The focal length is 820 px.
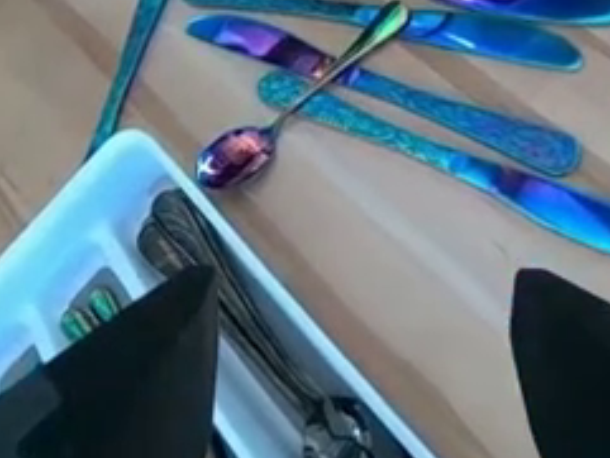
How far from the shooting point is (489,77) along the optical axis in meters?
0.387

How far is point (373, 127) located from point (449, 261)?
0.077 meters

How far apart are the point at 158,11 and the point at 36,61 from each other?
0.090 metres

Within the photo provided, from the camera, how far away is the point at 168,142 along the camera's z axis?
452mm

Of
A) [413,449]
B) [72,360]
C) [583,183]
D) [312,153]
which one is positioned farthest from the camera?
[312,153]

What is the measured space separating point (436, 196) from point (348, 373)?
10.0cm

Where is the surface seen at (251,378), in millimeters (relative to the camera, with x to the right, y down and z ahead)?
(-25, 70, 397)

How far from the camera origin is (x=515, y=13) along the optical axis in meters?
0.388

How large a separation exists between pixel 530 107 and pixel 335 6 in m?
0.118

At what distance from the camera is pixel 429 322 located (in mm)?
376

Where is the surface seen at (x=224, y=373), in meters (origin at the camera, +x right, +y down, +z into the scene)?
(-0.038, 0.067, 0.396)

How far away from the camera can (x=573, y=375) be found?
0.090 meters

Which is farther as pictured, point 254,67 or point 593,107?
point 254,67

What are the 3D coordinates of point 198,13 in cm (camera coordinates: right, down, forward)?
(-6.1, -12.3, 46.2)

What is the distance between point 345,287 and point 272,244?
0.046 meters

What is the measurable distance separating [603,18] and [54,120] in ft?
1.020

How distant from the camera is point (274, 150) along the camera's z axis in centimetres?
42.5

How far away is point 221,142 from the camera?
42.4 centimetres

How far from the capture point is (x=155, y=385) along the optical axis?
0.074 meters

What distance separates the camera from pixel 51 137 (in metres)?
0.485

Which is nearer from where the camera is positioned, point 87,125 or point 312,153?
point 312,153

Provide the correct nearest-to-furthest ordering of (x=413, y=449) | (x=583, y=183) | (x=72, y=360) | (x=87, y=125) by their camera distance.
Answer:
(x=72, y=360) < (x=413, y=449) < (x=583, y=183) < (x=87, y=125)

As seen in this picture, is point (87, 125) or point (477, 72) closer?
point (477, 72)
